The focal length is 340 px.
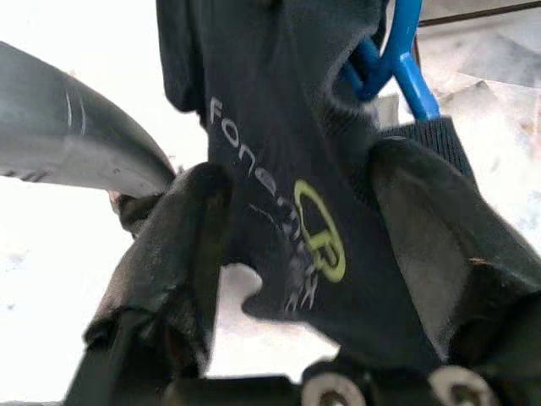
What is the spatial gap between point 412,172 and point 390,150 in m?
0.014

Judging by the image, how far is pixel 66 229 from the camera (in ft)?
2.611

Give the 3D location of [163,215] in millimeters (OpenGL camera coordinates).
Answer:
(-22, -3, -69)

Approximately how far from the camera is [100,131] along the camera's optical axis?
283 millimetres

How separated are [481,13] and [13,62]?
1.052 m

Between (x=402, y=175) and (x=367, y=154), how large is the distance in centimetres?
1.9

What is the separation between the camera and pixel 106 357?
63mm

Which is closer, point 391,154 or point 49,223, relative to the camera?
point 391,154

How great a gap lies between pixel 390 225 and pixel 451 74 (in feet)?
3.102

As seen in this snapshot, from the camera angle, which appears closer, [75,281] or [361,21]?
[361,21]

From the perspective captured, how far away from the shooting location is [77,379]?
0.197 feet

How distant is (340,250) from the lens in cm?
13.2

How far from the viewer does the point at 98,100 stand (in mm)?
290

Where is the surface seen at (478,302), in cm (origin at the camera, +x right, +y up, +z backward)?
(3.8, -1.8, -6.1)

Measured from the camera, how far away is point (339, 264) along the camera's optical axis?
140 millimetres

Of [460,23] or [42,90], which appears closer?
[42,90]

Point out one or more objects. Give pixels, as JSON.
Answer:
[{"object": "blue hanger", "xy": [396, 59]}]

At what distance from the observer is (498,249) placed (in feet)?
0.196
